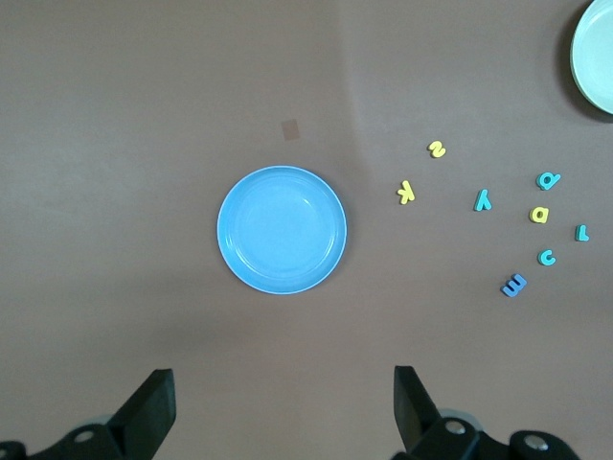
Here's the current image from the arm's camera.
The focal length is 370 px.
Measured from the camera, point <198, 307> is 60 centimeters away.
Along the camera's viewing axis, point <533, 413> is 63 centimeters out.
Seen from the camera, point <140, 242> lies at a depth of 59 centimeters.
The range from the camera to point <525, 273> is 61 centimeters.
The Euclidean distance from point <533, 413> to point <103, 308> measures 75 centimeters.
